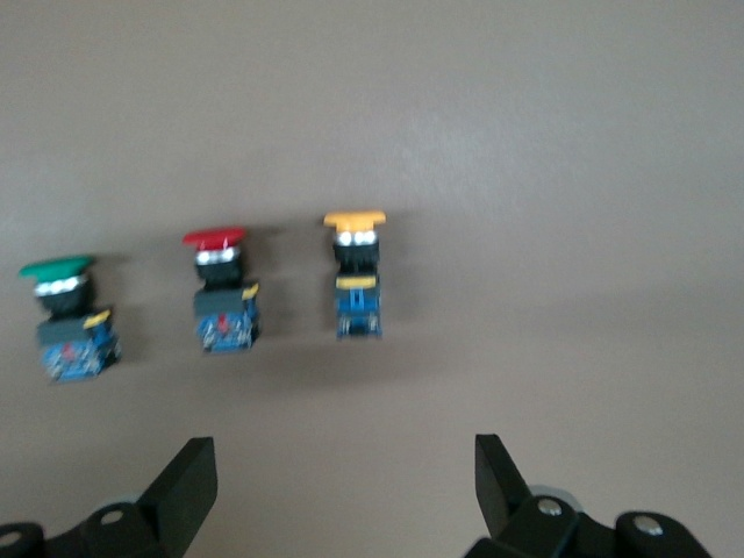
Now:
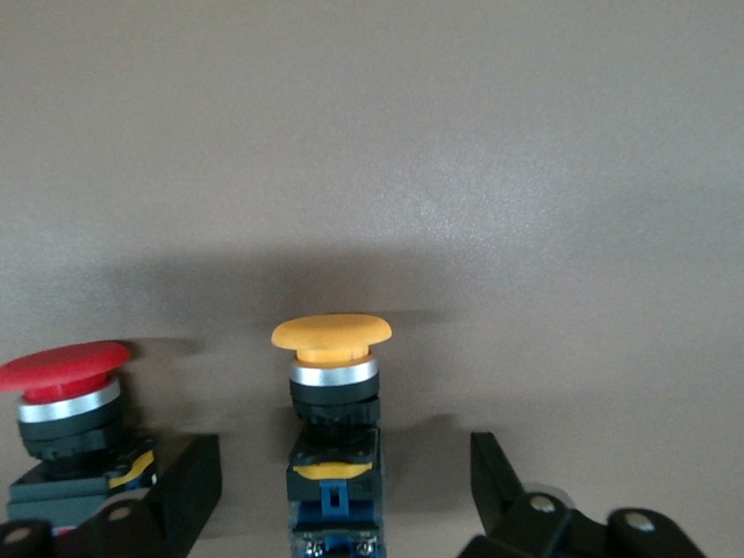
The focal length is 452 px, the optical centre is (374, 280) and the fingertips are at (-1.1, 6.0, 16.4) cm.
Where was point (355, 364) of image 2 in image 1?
[367, 231]
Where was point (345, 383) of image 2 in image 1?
[361, 243]
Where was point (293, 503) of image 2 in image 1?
[337, 300]
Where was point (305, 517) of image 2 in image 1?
[342, 307]
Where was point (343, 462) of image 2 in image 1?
[361, 277]
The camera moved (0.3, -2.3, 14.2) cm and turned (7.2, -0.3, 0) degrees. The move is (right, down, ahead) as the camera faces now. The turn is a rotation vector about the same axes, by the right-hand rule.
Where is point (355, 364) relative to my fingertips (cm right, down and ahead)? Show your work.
Match in image 1: (367, 231)
Lens distortion: small
Corrected for the turn = (367, 231) rotated by (-7.2, 0.3, 0) degrees = (369, 288)
Shift in y = 288 - 364 = -76 px
Pixels from centre = 288 - 280 = 8 px
Depth = (focal length * move down - pixels from centre * move ahead) / shift = (452 * (-2.3) - 8 * 14.2) / (-76) = (-1039.6 - 113.6) / (-76) = -1153.2 / (-76) = 15.2 cm
Right of the camera = (x - centre x) * depth / focal length = (355 - 374) * 15.2 / 452 = -0.6 cm
Down from the camera = (y - centre y) * depth / focal length = (364 - 280) * 15.2 / 452 = 2.8 cm
Offset = (right, down, depth) - fingertips = (-0.6, 2.8, 15.2) - (-1.1, 6.0, 16.4) = (0.5, -3.2, -1.2) cm
Between the fingers? no
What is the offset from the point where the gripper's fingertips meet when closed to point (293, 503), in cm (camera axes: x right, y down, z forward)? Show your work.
Match in image 1: (337, 300)
Lens distortion: small
Corrected for the turn = (337, 300) rotated by (-7.2, 0.3, 0) degrees = (339, 358)
Shift in y = 358 - 503 = -145 px
Pixels from centre = 358 - 280 = 78 px
Depth = (focal length * move down - pixels from centre * move ahead) / shift = (452 * (-2.3) - 78 * 14.2) / (-145) = (-1039.6 - 1107.6) / (-145) = -2147.2 / (-145) = 14.8 cm
Right of the camera = (x - centre x) * depth / focal length = (293 - 374) * 14.8 / 452 = -2.7 cm
Down from the camera = (y - centre y) * depth / focal length = (503 - 280) * 14.8 / 452 = 7.3 cm
Offset = (right, down, depth) - fingertips = (-2.7, 7.3, 14.8) - (-1.1, 6.0, 16.4) = (-1.6, 1.3, -1.6) cm
Between the fingers? maybe
